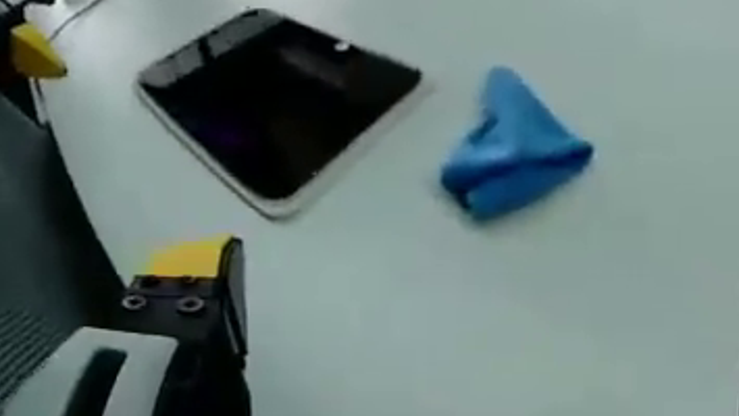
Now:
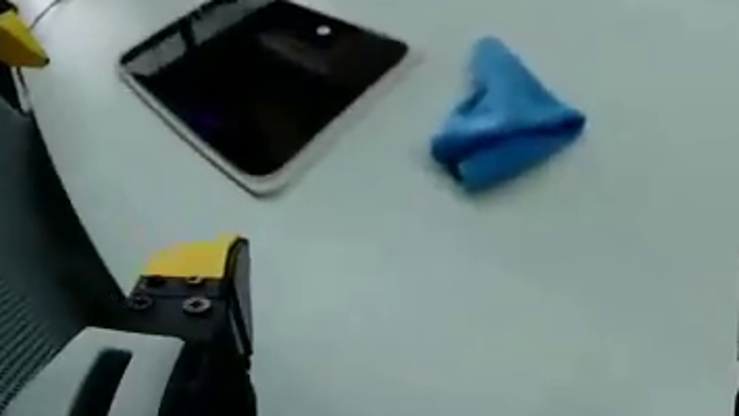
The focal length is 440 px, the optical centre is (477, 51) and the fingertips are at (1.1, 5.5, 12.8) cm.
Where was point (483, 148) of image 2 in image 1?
[493, 178]
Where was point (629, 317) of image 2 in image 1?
[631, 341]
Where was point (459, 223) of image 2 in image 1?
[467, 251]
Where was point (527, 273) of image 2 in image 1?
[531, 300]
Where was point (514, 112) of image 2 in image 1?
[523, 143]
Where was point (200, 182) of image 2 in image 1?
[215, 200]
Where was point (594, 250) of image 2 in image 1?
[598, 278]
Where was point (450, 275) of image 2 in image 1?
[456, 301]
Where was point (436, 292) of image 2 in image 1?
[441, 317]
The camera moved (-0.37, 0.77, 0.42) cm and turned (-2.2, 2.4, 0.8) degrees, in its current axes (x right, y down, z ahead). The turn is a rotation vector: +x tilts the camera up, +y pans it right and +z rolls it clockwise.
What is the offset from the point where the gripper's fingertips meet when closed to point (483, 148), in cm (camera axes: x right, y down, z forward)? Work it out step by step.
Match in image 1: (493, 178)
Lens distortion: too large to triangulate
Depth ~ 23.0 cm
Right of the camera = (x - centre x) * depth / focal length = (483 - 477) * 23.0 / 440 = 0.3 cm
Down from the camera = (y - centre y) * depth / focal length = (148 - 51) * 23.0 / 440 = 5.1 cm
From the fingertips = (right, down, depth) - fingertips = (0.3, 5.1, 23.0) - (1.1, 5.5, 12.8) = (-0.8, -0.4, 10.2) cm
Is that point where the fingertips would close? no
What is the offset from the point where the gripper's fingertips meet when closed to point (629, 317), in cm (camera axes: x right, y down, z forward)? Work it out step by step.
Match in image 1: (631, 341)
Lens distortion: too large to triangulate
Depth ~ 16.7 cm
Right of the camera ~ 7.0 cm
Down from the camera ~ 12.3 cm
From the fingertips = (right, down, depth) - fingertips = (7.0, 12.3, 16.7) - (1.1, 5.5, 12.8) = (5.9, 6.8, 3.9) cm
Is that point where the fingertips would close? no
